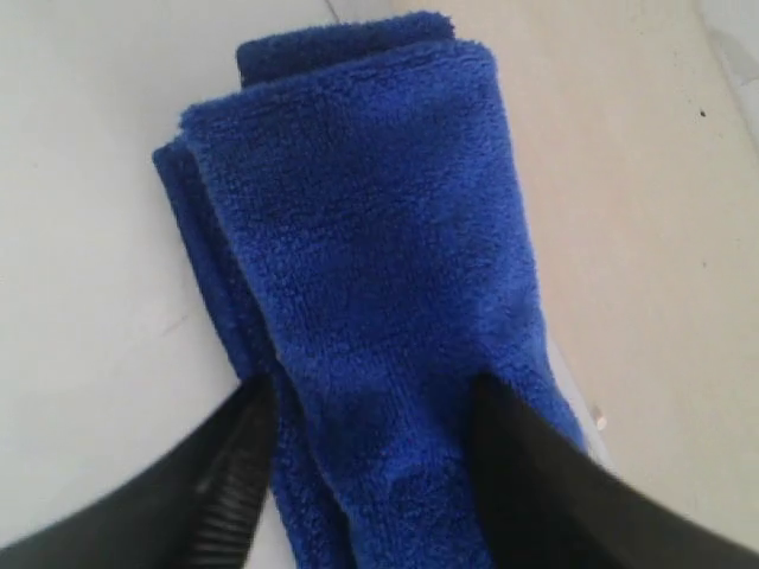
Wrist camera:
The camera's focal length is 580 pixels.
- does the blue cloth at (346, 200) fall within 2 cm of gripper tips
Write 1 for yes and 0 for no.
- 0
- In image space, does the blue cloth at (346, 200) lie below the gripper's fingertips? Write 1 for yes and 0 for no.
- 0
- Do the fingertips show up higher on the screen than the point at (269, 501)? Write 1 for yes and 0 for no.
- 1
